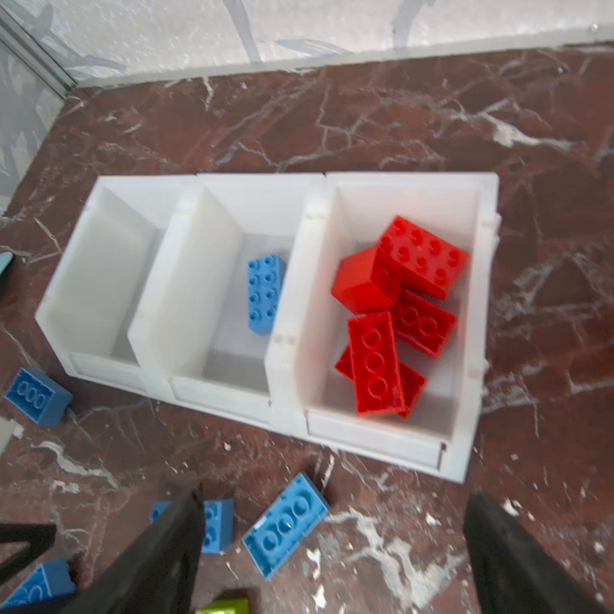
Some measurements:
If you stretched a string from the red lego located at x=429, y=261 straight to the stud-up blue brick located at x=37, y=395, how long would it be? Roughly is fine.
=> 0.40m
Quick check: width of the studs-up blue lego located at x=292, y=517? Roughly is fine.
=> 0.03m
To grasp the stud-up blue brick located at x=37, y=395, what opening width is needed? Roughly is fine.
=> 0.04m
